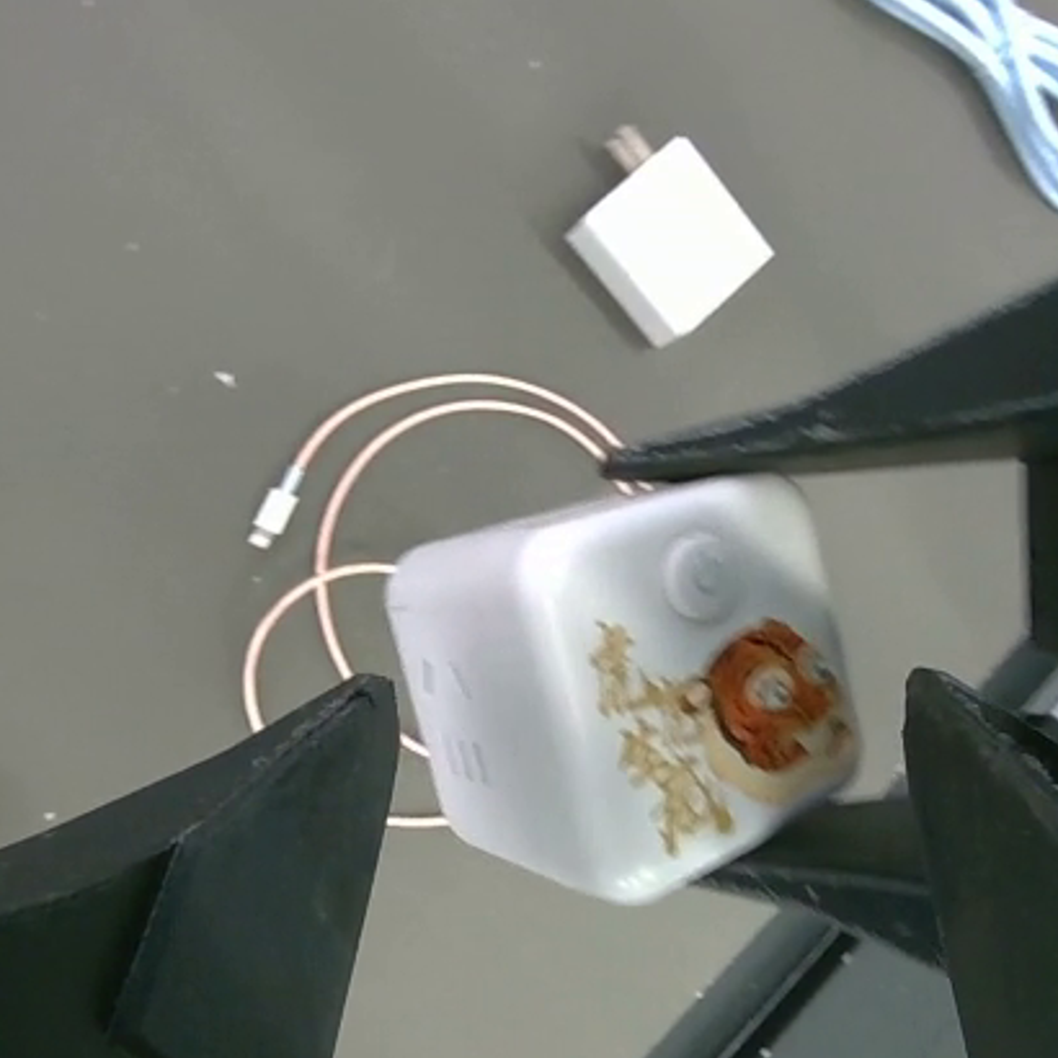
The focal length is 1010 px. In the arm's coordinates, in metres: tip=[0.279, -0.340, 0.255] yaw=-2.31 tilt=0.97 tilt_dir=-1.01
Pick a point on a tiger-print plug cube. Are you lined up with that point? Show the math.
Tiger-print plug cube: at (628, 692)
Spot straight below the gripper: (646, 696)
Gap right in the picture ≈ -0.005 m
Gap up in the picture ≈ 0.001 m
Picture right, in the arm's axes = (cos(yaw), sin(yaw)) = (cos(-2.31), sin(-2.31)) = (-0.674, -0.739)
Picture up, in the arm's axes = (-sin(yaw), cos(yaw)) = (0.739, -0.674)
Move = gap right * picture right + gap up * picture up = -0.005 * (-0.674, -0.739) + 0.001 * (0.739, -0.674) = (0.004, 0.003) m
New position = tip + move = (0.279, -0.340) + (0.004, 0.003) = (0.283, -0.337) m
Distance to move = sqrt(0.004^2 + 0.003^2) = 0.005 m
Lined up (within 0.02 m)? 0.005 < 0.02, so yes
